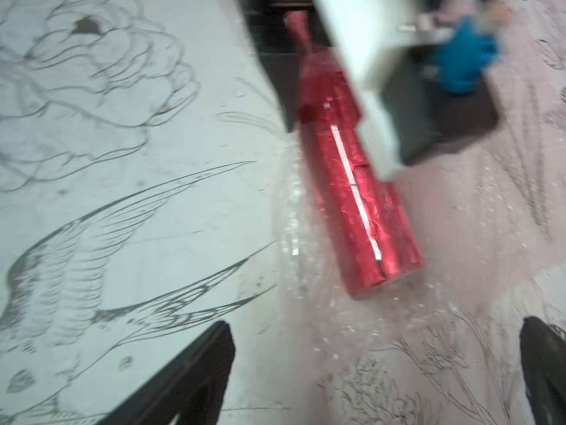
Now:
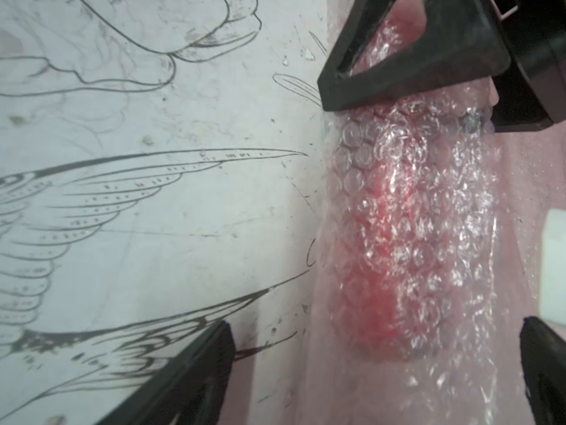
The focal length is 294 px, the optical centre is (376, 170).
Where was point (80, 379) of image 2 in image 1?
[135, 334]
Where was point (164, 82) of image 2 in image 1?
[142, 143]
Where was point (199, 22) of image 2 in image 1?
[155, 99]
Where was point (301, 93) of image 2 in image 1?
[240, 121]
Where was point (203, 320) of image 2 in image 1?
[205, 286]
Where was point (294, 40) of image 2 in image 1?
[225, 87]
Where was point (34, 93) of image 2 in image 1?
[67, 174]
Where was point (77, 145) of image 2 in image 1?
[99, 197]
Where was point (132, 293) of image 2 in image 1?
[154, 278]
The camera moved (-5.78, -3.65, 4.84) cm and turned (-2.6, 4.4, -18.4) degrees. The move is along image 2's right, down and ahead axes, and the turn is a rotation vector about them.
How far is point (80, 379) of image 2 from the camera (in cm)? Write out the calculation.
In image 1: (135, 334)
Lens distortion: small, but non-square pixels can throw off triangulation
Depth by eye ~ 9.6 cm
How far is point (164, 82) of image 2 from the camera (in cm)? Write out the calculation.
In image 1: (142, 143)
Lens distortion: small, but non-square pixels can throw off triangulation
Depth by eye ~ 12.0 cm
